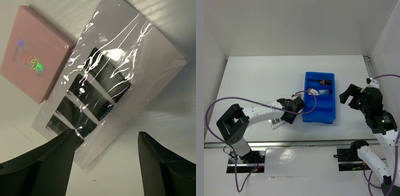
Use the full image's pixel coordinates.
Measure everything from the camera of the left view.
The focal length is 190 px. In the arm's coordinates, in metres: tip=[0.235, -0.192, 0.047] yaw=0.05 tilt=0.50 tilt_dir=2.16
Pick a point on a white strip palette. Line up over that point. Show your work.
White strip palette: pixel (104, 88)
Going straight down, the gripper lands at: (117, 115)
Offset right in the picture ≈ -0.012 m
Offset up in the picture ≈ 0.026 m
Picture right, in the arm's axes = (cos(yaw), sin(yaw)) = (cos(0.05), sin(0.05)) = (0.999, 0.050)
Picture up, in the arm's axes = (-sin(yaw), cos(yaw)) = (-0.050, 0.999)
Move = offset right × picture right + offset up × picture up = -0.012 × (0.999, 0.050) + 0.026 × (-0.050, 0.999) = (-0.013, 0.025) m
New position = tip + move = (0.235, -0.192) + (-0.013, 0.025) = (0.222, -0.167) m
Length of the move = √((-0.013)² + 0.025²) = 0.028 m
Lined up before the move (within 0.02 m)? 0.028 ≥ 0.02, so no
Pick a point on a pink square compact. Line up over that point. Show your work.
Pink square compact: pixel (37, 54)
Going straight down, the gripper lands at: (117, 115)
Offset right in the picture ≈ -0.071 m
Offset up in the picture ≈ 0.054 m
Picture right, in the arm's axes = (cos(yaw), sin(yaw)) = (cos(0.05), sin(0.05)) = (0.999, 0.050)
Picture up, in the arm's axes = (-sin(yaw), cos(yaw)) = (-0.050, 0.999)
Move = offset right × picture right + offset up × picture up = -0.071 × (0.999, 0.050) + 0.054 × (-0.050, 0.999) = (-0.074, 0.050) m
New position = tip + move = (0.235, -0.192) + (-0.074, 0.050) = (0.161, -0.142) m
Length of the move = √((-0.074)² + 0.050²) = 0.089 m
Lined up before the move (within 0.02 m)? 0.089 ≥ 0.02, so no
